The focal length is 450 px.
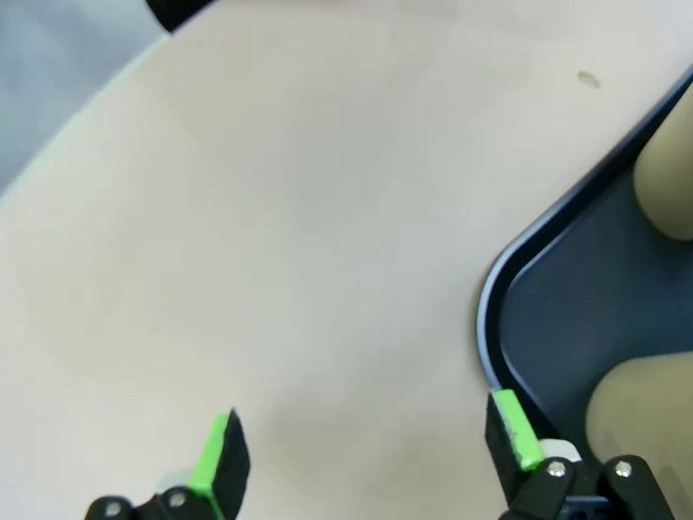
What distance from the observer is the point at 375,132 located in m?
0.261

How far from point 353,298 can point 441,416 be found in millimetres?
81

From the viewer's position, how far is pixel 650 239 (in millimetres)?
221

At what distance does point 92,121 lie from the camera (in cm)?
30.3

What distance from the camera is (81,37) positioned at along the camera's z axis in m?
1.476

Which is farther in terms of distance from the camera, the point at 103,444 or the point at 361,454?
the point at 103,444

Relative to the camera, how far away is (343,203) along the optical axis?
256mm

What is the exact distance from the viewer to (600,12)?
25.1 centimetres

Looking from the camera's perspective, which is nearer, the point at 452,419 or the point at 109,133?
the point at 452,419

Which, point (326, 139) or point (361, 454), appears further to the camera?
point (326, 139)

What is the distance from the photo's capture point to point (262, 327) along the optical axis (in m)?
0.251

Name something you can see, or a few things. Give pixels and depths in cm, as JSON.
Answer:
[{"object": "cup", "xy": [691, 175], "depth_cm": 16.5}]

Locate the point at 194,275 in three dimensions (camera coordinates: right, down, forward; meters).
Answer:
(-0.093, 0.010, 0.263)

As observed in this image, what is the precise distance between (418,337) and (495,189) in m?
0.094

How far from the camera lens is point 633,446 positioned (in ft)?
0.487

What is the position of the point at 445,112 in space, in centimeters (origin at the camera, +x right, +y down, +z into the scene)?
(6.0, -8.9, 25.6)

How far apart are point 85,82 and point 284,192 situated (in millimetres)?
1636

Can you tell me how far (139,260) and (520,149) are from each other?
24.8 cm
